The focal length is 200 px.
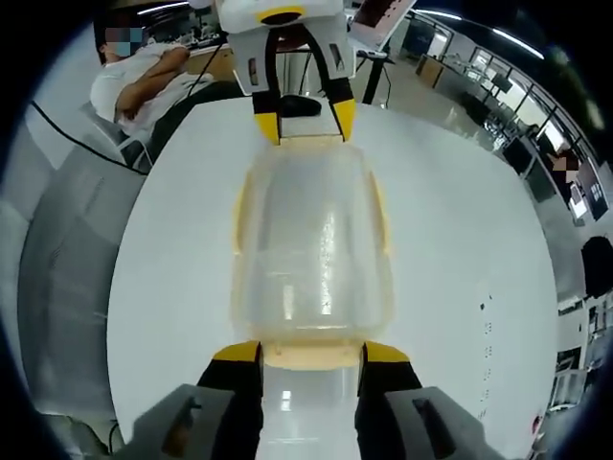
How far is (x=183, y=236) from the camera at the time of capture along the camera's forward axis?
236 millimetres

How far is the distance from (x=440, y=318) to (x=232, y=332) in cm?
26.5

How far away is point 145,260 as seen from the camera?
0.216 meters

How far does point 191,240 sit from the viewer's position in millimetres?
235

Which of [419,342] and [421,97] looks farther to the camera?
[421,97]

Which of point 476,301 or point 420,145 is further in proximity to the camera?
point 420,145

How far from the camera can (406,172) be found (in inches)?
12.55

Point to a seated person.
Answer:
[144, 77]

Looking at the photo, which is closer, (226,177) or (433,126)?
(226,177)

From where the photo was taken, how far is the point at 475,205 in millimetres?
315

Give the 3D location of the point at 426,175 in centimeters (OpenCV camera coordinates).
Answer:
(22.8, -13.3, 32.3)

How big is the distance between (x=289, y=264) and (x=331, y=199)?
8.0cm

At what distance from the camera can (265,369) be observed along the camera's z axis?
18.4 centimetres

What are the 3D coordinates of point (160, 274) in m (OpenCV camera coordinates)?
(-0.194, 0.039, 0.212)

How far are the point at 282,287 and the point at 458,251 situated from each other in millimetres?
284

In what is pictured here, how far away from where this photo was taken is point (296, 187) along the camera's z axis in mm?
211

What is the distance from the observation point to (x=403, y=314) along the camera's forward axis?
0.220m

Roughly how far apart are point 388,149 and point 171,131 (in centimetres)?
69.3
